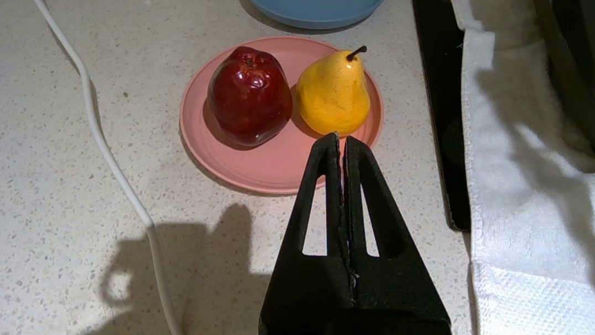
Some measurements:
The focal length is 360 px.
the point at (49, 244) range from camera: 30.0 cm
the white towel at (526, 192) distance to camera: 32.9 cm
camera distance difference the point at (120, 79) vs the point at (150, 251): 10.1 cm
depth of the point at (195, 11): 46.8 cm
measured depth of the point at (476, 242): 30.2 cm
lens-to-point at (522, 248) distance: 30.1 cm
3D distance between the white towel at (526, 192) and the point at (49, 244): 42.2 cm
